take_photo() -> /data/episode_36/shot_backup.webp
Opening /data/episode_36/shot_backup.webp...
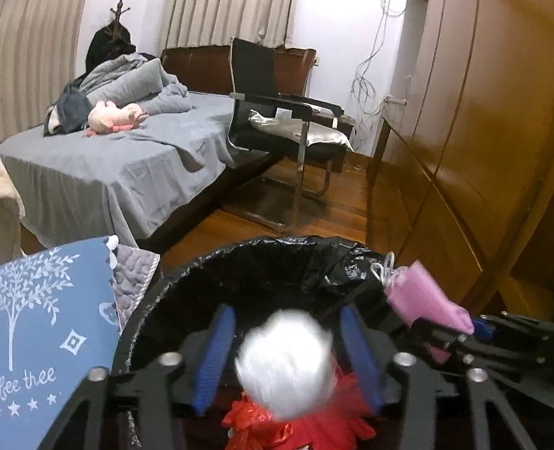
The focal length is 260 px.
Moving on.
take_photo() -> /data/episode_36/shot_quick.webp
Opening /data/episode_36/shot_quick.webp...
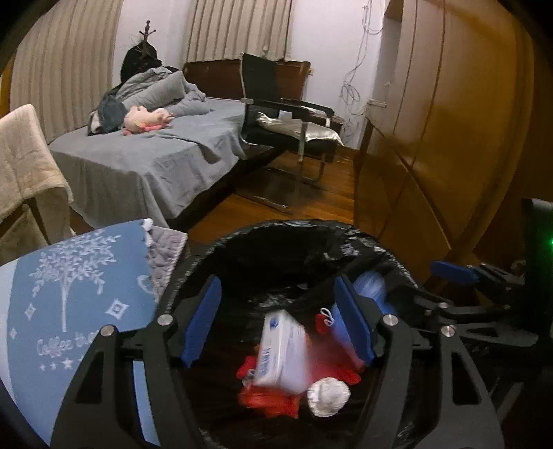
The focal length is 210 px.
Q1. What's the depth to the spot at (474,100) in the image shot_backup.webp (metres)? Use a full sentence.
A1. Looking through the camera, the spot at (474,100) in the image shot_backup.webp is about 0.363 m away.

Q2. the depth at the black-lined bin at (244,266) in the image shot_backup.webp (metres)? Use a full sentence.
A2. The camera depth at the black-lined bin at (244,266) in the image shot_backup.webp is 0.307 m.

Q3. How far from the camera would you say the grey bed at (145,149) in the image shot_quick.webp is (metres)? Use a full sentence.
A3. The z-distance from the camera to the grey bed at (145,149) in the image shot_quick.webp is 0.697 m.

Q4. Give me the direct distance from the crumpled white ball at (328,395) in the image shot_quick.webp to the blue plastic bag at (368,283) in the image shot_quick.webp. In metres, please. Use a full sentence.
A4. The distance separating the crumpled white ball at (328,395) in the image shot_quick.webp and the blue plastic bag at (368,283) in the image shot_quick.webp is roughly 0.167 m.

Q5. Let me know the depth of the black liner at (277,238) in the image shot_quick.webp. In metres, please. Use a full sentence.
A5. Measured from the camera, the black liner at (277,238) in the image shot_quick.webp is 0.316 m away.

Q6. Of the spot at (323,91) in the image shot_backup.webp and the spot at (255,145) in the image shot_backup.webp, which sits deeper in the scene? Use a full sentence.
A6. Of the spot at (323,91) in the image shot_backup.webp and the spot at (255,145) in the image shot_backup.webp, the one sitting further away is the spot at (323,91) in the image shot_backup.webp.

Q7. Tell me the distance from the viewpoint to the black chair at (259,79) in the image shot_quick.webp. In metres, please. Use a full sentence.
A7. The black chair at (259,79) in the image shot_quick.webp sits 1.091 m from the camera.

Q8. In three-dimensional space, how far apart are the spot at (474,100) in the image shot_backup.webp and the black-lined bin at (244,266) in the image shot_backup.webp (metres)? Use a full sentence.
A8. The distance separating the spot at (474,100) in the image shot_backup.webp and the black-lined bin at (244,266) in the image shot_backup.webp is roughly 0.530 m.

